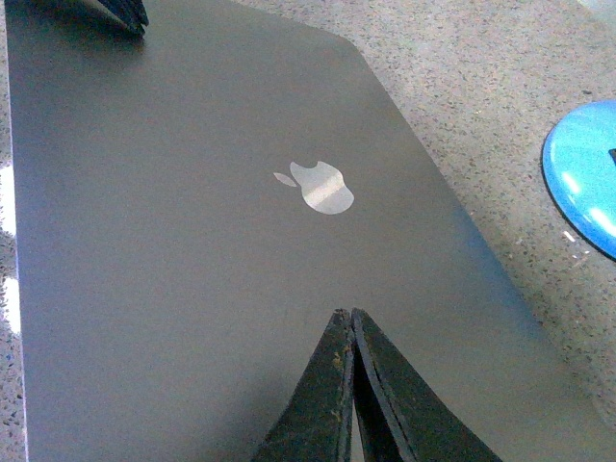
Q: Is the lid at (193,242) at less than 90 mm from the camera? (Y/N)
A: N.
Q: Between pixel (122,237) and pixel (546,228), how much farther out is the latter, in mm?
A: Depth difference is 111 mm.
Q: Estimate the camera's range to pixel (166,44). Use mm.
A: 198 mm from the camera.
Q: How far do you reckon pixel (122,237) is from the lid at (193,242), in mm?
A: 23 mm or so.
